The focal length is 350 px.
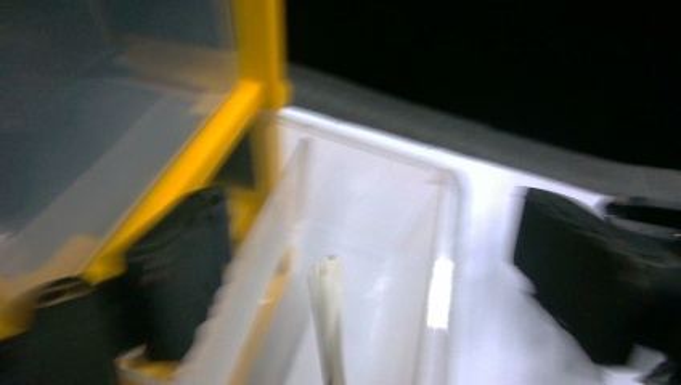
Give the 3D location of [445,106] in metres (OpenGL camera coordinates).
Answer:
(0.424, 0.349, -1.405)

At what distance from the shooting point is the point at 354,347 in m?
0.296

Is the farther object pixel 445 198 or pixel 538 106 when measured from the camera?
pixel 538 106

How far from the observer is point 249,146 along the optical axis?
7.66 inches

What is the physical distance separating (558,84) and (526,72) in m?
0.112

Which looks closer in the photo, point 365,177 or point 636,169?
point 365,177

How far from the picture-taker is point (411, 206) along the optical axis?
0.608ft

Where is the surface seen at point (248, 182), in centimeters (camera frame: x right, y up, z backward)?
(-5.9, 0.7, -22.1)

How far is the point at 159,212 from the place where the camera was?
0.113 metres

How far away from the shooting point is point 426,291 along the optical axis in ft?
0.437

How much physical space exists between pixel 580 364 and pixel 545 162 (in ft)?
4.092

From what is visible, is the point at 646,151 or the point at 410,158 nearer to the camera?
the point at 410,158

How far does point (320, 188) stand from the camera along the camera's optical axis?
20.3 cm

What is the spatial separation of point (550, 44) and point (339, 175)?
119.7 centimetres

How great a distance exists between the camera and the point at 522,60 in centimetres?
114.8

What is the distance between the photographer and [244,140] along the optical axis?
0.191 m

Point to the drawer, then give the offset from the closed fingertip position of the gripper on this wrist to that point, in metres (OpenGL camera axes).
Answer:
[378, 241], offset (0.013, -0.022, -0.099)

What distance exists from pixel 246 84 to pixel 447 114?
1384 millimetres
